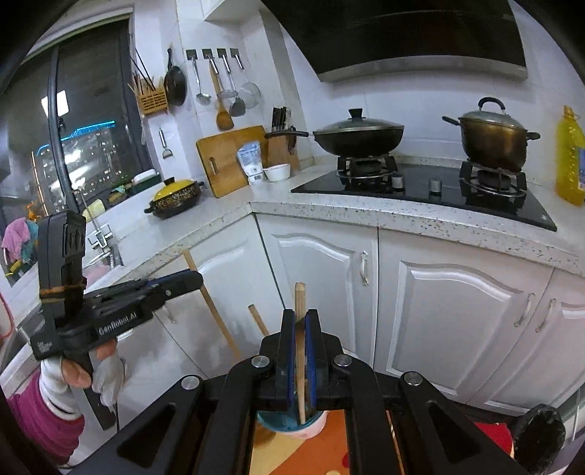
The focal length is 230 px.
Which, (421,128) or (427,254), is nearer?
(427,254)

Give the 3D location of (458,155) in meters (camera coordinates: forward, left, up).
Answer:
(0.661, -0.666, 0.422)

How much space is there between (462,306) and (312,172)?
2.621 feet

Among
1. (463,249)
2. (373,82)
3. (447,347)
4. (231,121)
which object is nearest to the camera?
(463,249)

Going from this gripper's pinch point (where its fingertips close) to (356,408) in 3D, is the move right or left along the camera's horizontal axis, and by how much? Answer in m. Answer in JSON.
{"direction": "right", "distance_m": 0.018}

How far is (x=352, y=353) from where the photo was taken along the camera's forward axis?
0.849 metres

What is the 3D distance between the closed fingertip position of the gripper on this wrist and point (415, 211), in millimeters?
397

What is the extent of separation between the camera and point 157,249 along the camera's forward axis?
55.5cm

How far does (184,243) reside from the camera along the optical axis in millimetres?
590

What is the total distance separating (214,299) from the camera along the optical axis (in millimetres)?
733

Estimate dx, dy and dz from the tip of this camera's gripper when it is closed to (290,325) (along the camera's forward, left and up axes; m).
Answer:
(-0.024, 0.003, 0.005)

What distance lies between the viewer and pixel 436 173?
61.7 centimetres

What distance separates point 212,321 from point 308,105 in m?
1.105

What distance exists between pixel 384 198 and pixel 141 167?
1.173 metres

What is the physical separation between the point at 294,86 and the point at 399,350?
4.221ft

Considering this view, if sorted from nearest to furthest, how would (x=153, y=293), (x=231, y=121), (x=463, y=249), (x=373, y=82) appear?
1. (x=153, y=293)
2. (x=463, y=249)
3. (x=373, y=82)
4. (x=231, y=121)

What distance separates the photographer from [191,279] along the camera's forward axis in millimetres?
193

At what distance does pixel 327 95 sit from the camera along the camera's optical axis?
87.6 cm

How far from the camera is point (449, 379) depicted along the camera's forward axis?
55.4cm

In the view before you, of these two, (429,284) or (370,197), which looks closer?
(429,284)

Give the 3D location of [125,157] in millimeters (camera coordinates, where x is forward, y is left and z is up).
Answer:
(857, 902, 543)

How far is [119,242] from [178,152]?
1.787 ft

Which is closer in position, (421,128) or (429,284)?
(429,284)

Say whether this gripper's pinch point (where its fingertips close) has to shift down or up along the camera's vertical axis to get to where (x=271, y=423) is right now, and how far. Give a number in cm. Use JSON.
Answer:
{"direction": "down", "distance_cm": 20.1}

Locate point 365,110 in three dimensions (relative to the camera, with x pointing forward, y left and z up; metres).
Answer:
(0.818, -0.321, 0.667)

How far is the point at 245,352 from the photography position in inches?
35.27

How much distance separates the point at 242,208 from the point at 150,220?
601mm
